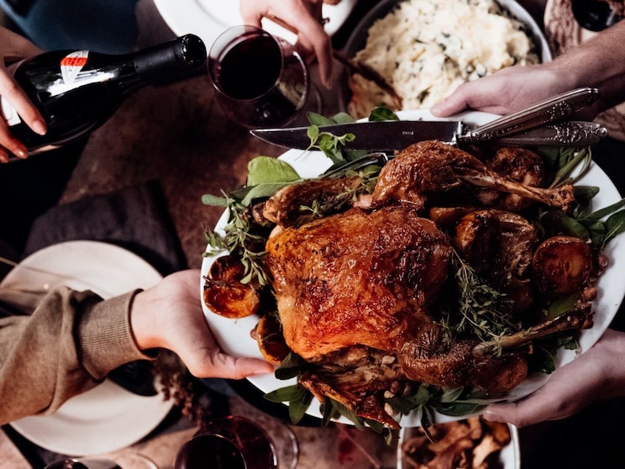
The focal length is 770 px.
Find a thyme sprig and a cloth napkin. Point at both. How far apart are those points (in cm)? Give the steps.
Thyme sprig: pixel (478, 305), depth ~ 67.7 cm
Cloth napkin: pixel (116, 226), depth ~ 92.1 cm
Difference across the image ~ 40.5 cm
Depth difference = 92.1 - 67.7 = 24.4 cm
Total distance = sqrt(difference across the image**2 + depth difference**2) = sqrt(40.5**2 + 24.4**2) = 47.3 cm
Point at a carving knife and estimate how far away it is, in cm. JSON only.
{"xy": [462, 133], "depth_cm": 75.4}
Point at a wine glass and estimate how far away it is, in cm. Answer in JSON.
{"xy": [259, 78], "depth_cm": 83.3}
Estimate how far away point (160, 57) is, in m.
0.800
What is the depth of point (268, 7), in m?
0.847
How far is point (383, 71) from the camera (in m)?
0.885
